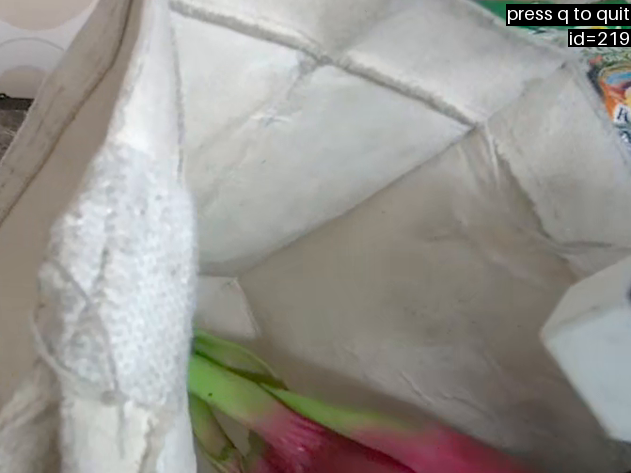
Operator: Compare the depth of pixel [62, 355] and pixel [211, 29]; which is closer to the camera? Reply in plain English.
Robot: Depth-wise, of pixel [62, 355] and pixel [211, 29], the nearer is pixel [62, 355].
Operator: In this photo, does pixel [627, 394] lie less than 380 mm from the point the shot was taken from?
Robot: yes
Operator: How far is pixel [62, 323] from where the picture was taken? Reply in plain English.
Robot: The camera's distance to pixel [62, 323] comes out to 84 mm.
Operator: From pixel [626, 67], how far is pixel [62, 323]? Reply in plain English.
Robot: The estimated distance from pixel [62, 323] to pixel [626, 67] is 384 mm.
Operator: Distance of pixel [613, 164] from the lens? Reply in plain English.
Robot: The camera is separated from pixel [613, 164] by 234 mm.
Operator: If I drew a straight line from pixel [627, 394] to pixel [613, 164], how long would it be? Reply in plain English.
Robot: distance from pixel [627, 394] to pixel [613, 164] is roughly 88 mm
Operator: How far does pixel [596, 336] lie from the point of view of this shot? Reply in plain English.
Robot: The camera's distance to pixel [596, 336] comes out to 165 mm.
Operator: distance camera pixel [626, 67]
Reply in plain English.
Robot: Along the camera's viewing axis, pixel [626, 67] is 408 mm out.
